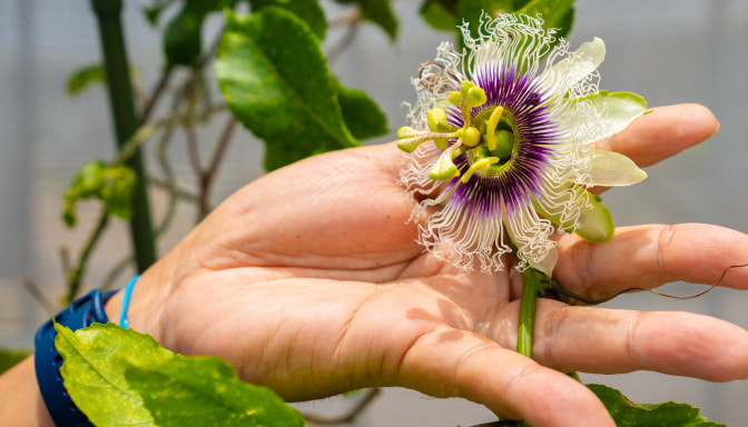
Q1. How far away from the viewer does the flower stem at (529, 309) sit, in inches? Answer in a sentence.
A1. Seen from the camera, the flower stem at (529, 309) lies at a depth of 8.7 in.

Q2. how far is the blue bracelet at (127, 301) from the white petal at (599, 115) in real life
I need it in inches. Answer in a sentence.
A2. The distance from the white petal at (599, 115) to the blue bracelet at (127, 301) is 6.5 in.

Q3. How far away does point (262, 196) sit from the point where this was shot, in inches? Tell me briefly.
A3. Measured from the camera, point (262, 196) is 10.2 in away.

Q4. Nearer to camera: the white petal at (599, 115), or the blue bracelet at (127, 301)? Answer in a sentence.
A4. For the white petal at (599, 115) versus the blue bracelet at (127, 301), closer to the camera is the white petal.

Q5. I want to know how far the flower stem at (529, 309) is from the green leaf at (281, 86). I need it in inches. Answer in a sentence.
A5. The real-world distance between the flower stem at (529, 309) and the green leaf at (281, 86) is approximately 4.5 in.

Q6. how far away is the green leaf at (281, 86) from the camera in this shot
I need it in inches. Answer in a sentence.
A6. From the viewpoint of this photo, the green leaf at (281, 86) is 10.8 in away.

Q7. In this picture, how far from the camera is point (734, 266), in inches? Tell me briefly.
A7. The distance between the lens and point (734, 266) is 8.1 in.

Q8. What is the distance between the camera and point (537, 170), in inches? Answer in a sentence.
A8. Judging by eye, point (537, 170) is 9.0 in from the camera.

